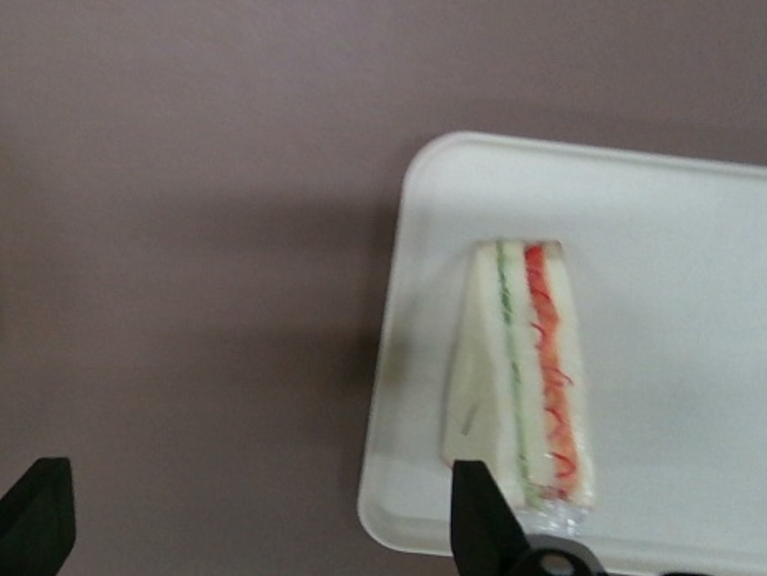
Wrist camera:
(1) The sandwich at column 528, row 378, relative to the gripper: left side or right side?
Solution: right
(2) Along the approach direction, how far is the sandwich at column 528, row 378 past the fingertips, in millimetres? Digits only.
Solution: 160
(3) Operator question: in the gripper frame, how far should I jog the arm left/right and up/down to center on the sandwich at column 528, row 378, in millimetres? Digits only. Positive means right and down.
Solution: 121, 34
